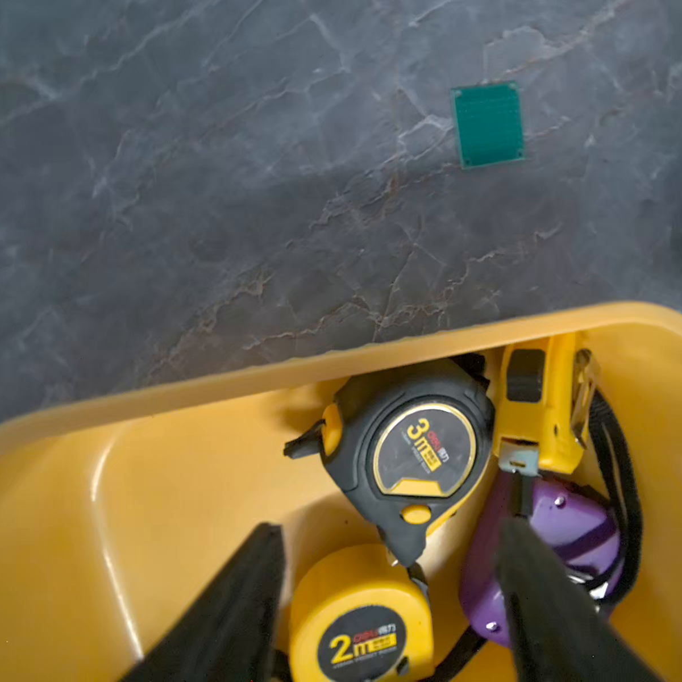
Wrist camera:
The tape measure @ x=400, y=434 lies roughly four centimetres from the fingertips.
